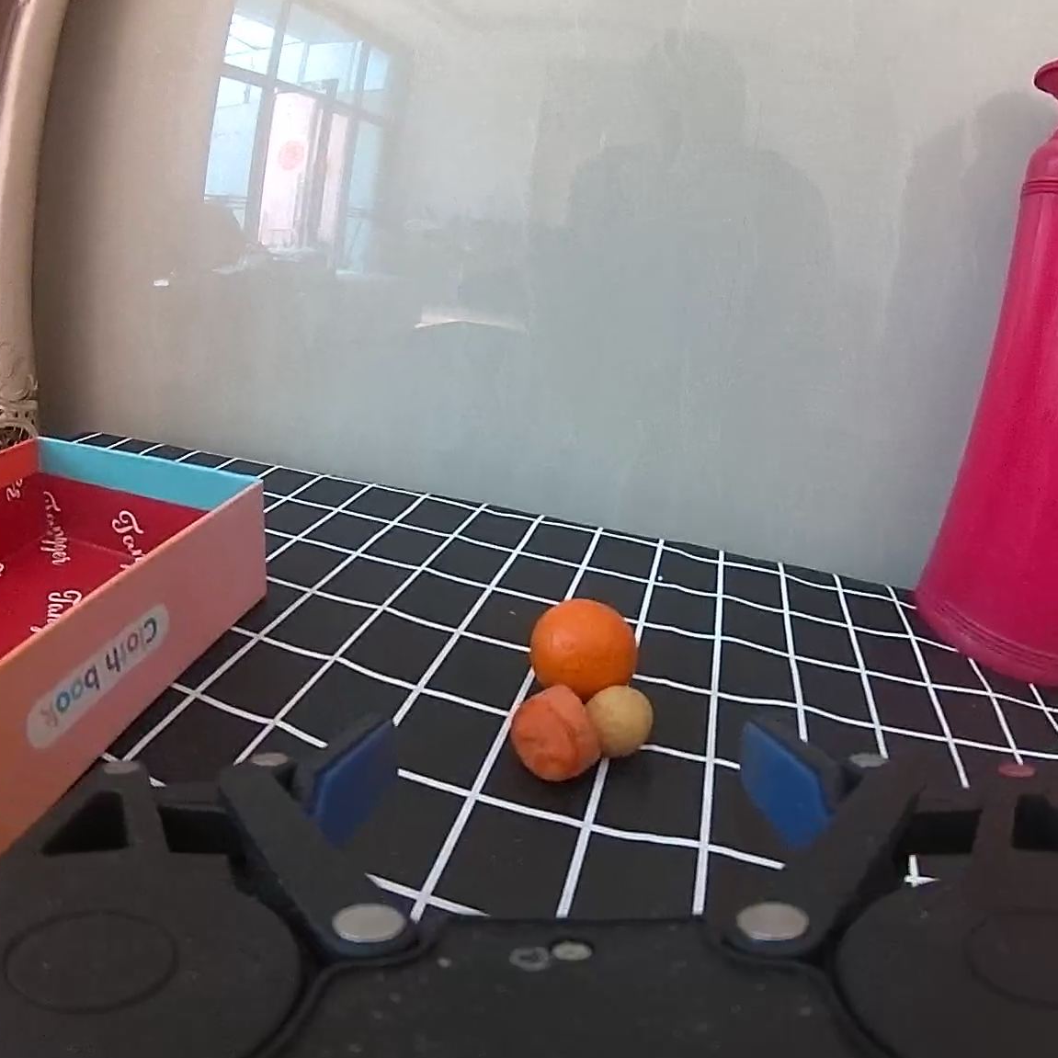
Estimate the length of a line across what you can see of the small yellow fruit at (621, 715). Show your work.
True size ~ 2.5 cm
Edge pixels: (610, 686), (635, 751)
Apparent size = sqrt((635 - 610)**2 + (751 - 686)**2) = 70 px
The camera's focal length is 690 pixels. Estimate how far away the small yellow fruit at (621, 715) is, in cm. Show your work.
Depth = focal length * true size / apparent size = 690 * 2.5 / 70 = 24.6 cm
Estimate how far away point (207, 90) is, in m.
0.402
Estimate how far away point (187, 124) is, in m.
0.415
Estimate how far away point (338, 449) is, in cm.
50.0
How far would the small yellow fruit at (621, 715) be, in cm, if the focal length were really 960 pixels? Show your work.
Depth = focal length * true size / apparent size = 960 * 2.5 / 70 = 34.3 cm
